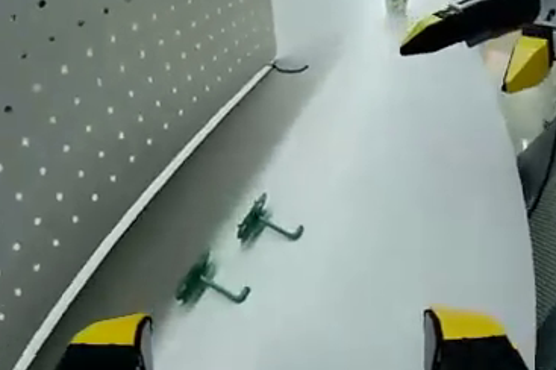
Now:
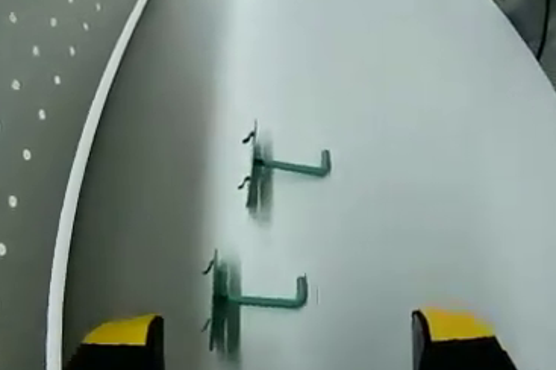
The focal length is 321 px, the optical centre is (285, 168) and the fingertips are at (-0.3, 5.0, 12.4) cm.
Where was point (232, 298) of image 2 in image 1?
[205, 280]
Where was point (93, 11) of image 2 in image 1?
[175, 97]
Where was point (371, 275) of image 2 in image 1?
[291, 305]
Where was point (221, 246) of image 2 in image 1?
[214, 252]
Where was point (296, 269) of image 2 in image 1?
[247, 281]
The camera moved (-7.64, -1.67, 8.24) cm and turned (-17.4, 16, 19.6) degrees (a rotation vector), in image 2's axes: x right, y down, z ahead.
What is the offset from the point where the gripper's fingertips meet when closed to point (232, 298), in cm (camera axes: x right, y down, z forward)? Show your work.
Same point in image 1: (205, 280)
Lens distortion: small
Without the rotation = (205, 280) rotated by (17.4, -16, -19.6) degrees = (140, 221)
Parallax in x = 140 - 232 = -92 px
Pixels from centre = 140 - 285 = -145 px
Depth = (focal length × move right - pixels from centre × move ahead) / parallax = (321 × (-7.64) - (-145) × 8.24) / (-92) = (-2452.44 - (-1194.8)) / (-92) = -1257.64 / (-92) = 13.7 cm
Right of the camera ≈ -2.4 cm
Down from the camera ≈ 6.0 cm
Offset = (right, down, depth) - fingertips = (-2.4, 6.0, 13.7) - (-0.3, 5.0, 12.4) = (-2.1, 1.0, 1.3) cm
If I closed now, would that point be between the fingertips? maybe
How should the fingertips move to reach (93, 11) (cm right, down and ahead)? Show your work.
Same point in image 1: (175, 97)
Lens distortion: too large to triangulate
Estimated depth ≈ 18.1 cm
Right of the camera ≈ -13.9 cm
Down from the camera ≈ -11.3 cm
Offset = (right, down, depth) - fingertips = (-13.9, -11.3, 18.1) - (-0.3, 5.0, 12.4) = (-13.6, -16.3, 5.7) cm
If I closed now, would that point be between the fingertips? no
